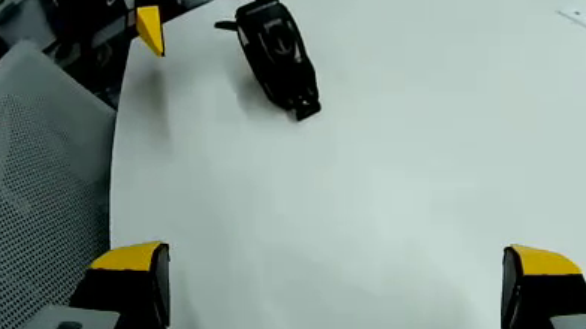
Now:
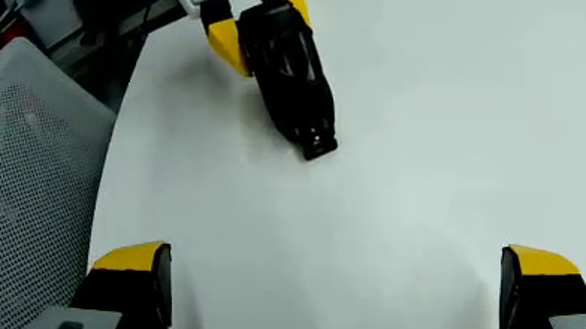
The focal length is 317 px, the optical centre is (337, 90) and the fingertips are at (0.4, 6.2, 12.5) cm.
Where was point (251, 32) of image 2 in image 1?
[250, 23]
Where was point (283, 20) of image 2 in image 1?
[273, 12]
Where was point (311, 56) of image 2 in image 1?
[297, 39]
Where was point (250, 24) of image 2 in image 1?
[247, 17]
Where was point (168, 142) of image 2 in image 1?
[167, 137]
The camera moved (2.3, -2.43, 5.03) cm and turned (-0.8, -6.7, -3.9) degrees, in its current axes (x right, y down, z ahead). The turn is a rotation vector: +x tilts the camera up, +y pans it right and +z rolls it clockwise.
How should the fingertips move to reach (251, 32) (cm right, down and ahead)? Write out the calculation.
In image 1: (250, 23)
Lens distortion: small
With the camera's turn undone = (250, 23) rotated by (0.8, 6.7, 3.9) degrees = (293, 16)
Shift in x = 293 - 251 = 42 px
Pixels from centre = 293 - 337 = -44 px
Depth = (focal length × move right - pixels from centre × move ahead) / shift = (317 × 2.3 - (-44) × 5.03) / 42 = (729.1 - (-221.32)) / 42 = 950.42 / 42 = 22.6 cm
Right of the camera ≈ -6.3 cm
Down from the camera ≈ -4.3 cm
Offset = (right, down, depth) - fingertips = (-6.3, -4.3, 22.6) - (0.4, 6.2, 12.5) = (-6.7, -10.5, 10.1) cm
Between the fingers? no
